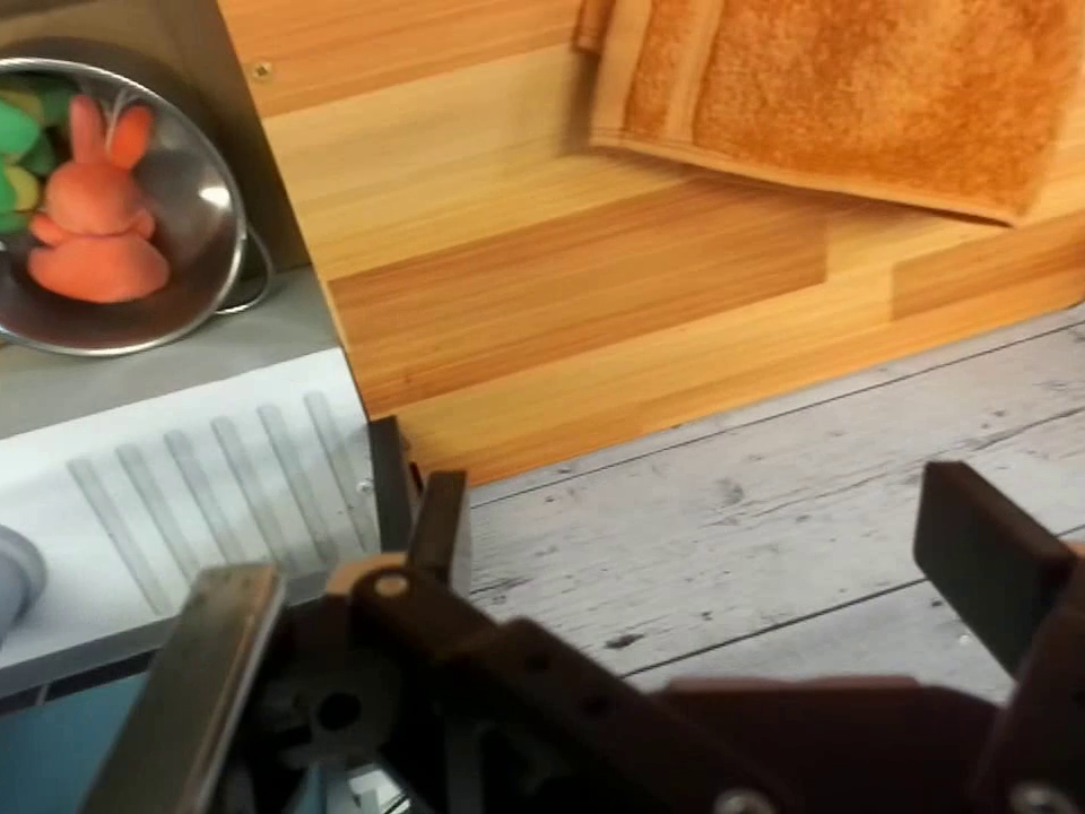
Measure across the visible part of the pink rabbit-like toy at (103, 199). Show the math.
Physical span ~ 6.8 cm
Edges: (96, 302), (108, 134)
Span in the image = sqrt((108 - 96)**2 + (302 - 134)**2) = 168 px
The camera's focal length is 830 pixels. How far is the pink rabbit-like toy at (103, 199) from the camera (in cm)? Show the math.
Depth = focal length * physical span / span in the image = 830 * 6.8 / 168 = 33.6 cm
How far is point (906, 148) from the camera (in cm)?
30.2
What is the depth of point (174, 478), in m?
0.33
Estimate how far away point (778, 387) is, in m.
0.37
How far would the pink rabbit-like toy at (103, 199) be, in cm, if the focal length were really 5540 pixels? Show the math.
Depth = focal length * physical span / span in the image = 5540 * 6.8 / 168 = 224.2 cm
